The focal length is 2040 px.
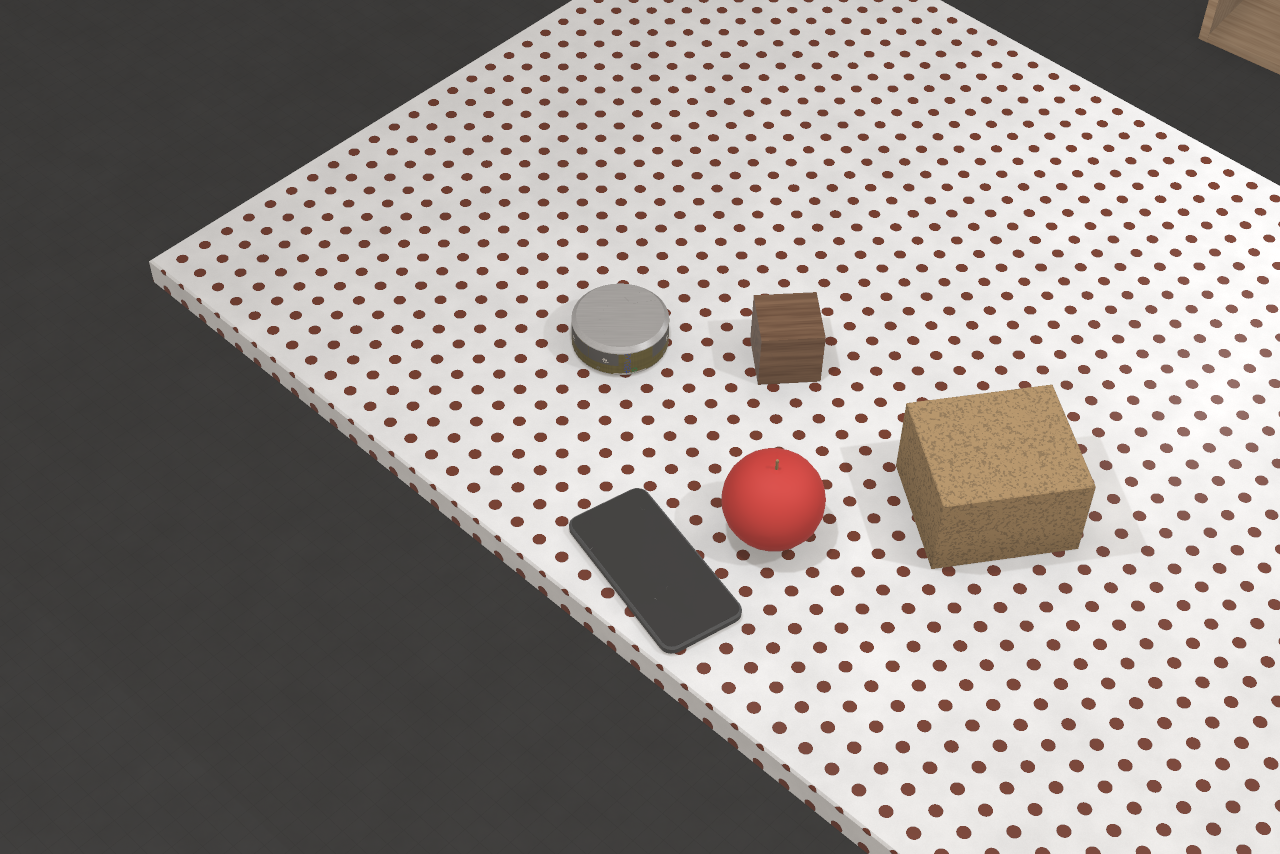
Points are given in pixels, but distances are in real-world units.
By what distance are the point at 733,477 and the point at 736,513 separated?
0.096 feet

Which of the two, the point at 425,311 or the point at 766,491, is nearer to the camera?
the point at 766,491

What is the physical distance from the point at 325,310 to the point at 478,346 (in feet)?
0.475

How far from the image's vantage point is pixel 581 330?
5.752ft

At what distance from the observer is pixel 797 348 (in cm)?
173.1

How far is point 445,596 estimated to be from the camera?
255.0 cm

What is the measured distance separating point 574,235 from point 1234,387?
60.4 centimetres

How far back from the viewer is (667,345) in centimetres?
178.2

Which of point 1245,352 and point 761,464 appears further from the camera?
point 1245,352

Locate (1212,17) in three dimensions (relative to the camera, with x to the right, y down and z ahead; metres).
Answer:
(0.918, -0.657, 3.269)

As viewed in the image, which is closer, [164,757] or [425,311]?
[425,311]

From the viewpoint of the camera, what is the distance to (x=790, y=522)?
1.592 m

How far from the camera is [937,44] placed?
6.808ft

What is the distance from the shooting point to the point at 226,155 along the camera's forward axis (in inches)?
121.68

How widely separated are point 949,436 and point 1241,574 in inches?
10.28

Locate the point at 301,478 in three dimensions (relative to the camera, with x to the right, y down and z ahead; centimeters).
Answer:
(-44.4, 6.8, 267.4)

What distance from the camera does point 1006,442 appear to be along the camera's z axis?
5.301 feet

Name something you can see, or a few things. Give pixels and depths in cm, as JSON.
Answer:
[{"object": "can", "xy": [620, 329], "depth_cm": 175.5}, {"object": "phone", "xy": [655, 570], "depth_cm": 161.7}]
